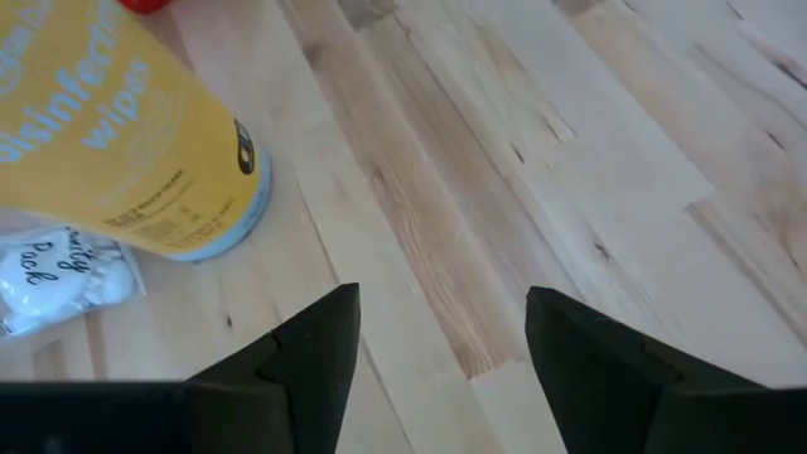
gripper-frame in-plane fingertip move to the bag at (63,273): Left 23.3 centimeters and down 6.5 centimeters.
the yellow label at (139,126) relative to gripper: Left 12.8 centimeters, up 3.5 centimeters and forward 8.8 centimeters.
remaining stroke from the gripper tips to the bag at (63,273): 14.2 centimeters.
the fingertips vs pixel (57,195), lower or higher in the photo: Lower.
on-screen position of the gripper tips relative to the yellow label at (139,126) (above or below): Below.
